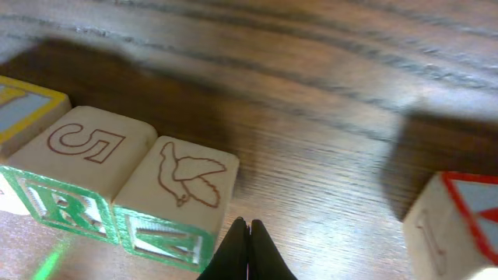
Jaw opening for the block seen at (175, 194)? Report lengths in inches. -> 1.2 inches
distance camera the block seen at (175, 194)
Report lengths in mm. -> 73 millimetres
